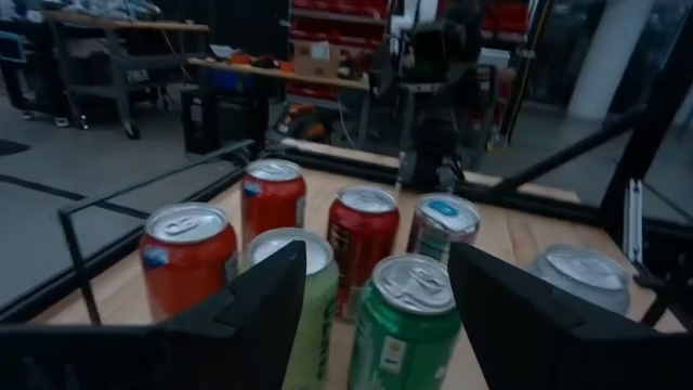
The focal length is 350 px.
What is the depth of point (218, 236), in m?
0.242
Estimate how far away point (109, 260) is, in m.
0.440
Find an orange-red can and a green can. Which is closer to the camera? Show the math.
Orange-red can: at (188, 254), depth ≈ 23.0 cm
Green can: at (407, 321), depth ≈ 19.2 cm
Depths: 19.2 < 23.0
Answer: green can
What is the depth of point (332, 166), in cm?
81.2
